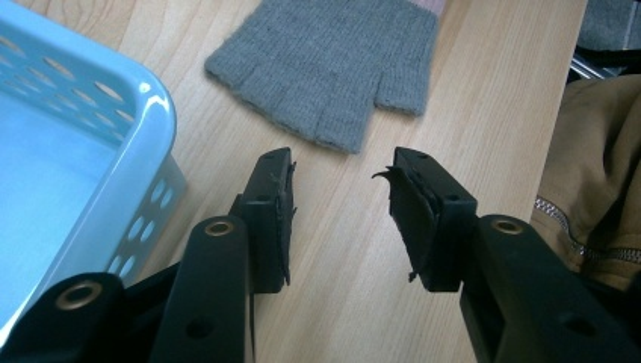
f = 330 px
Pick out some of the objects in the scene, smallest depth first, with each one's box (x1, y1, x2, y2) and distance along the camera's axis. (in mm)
blue plastic basket: [0, 0, 184, 346], 149 mm
gray fingerless glove: [206, 0, 444, 153], 186 mm

